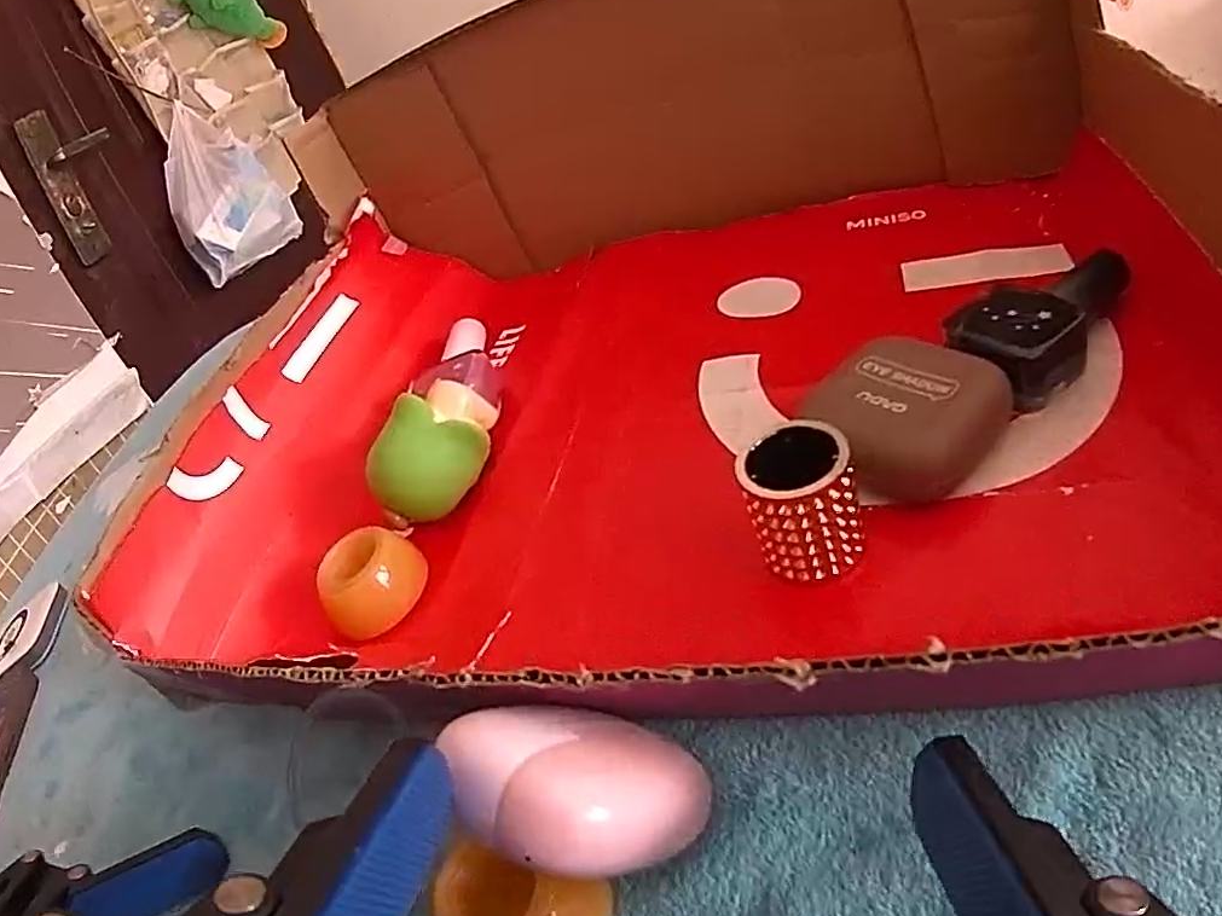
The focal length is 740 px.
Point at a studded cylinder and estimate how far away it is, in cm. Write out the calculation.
Position in the image: (800, 515)
Edges: (780, 426), (831, 579)
Span in pixels = √((831 - 780)² + (579 - 426)²) = 161 px
Physical span ≈ 3.6 cm
Distance from the camera = focal length · physical span / span in pixels = 740 · 3.6 / 161 = 16.5 cm
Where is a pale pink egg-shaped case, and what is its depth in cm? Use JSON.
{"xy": [578, 800], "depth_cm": 11.3}
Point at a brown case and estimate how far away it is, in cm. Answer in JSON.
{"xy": [908, 413], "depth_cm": 17.0}
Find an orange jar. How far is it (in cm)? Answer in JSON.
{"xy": [371, 584], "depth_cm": 20.3}
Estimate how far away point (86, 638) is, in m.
0.292
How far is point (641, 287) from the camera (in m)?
0.298
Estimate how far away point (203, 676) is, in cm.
17.2
